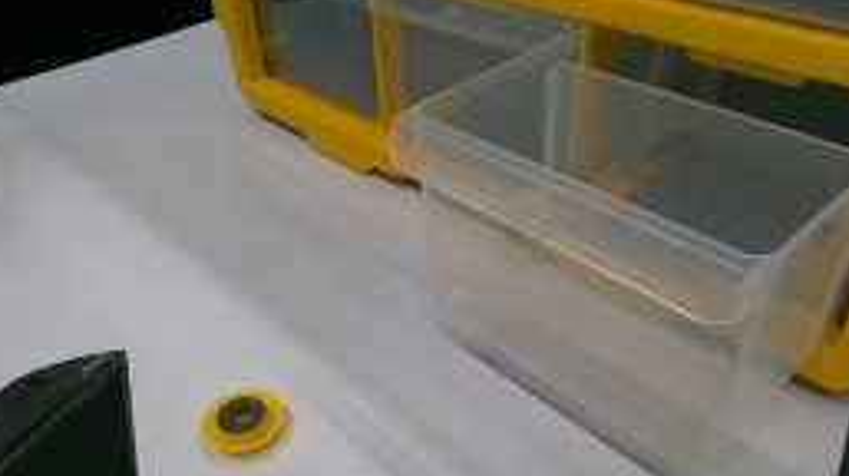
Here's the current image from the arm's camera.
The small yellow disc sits 26.4 centimetres from the camera.
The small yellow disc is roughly 2.9 centimetres across.
